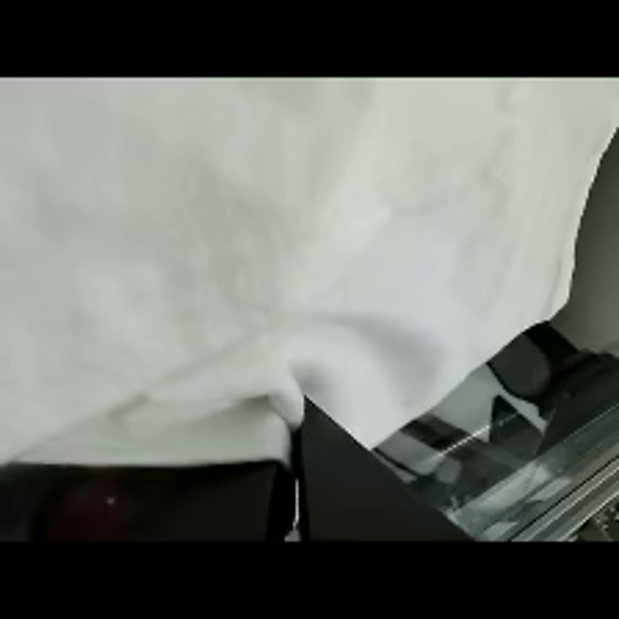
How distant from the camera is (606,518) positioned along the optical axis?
1.539ft

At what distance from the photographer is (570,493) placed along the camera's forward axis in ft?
1.529

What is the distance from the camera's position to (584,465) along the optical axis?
0.470 m

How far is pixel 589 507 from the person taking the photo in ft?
1.519

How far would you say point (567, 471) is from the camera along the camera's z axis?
0.442 m

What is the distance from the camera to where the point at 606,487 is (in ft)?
1.582
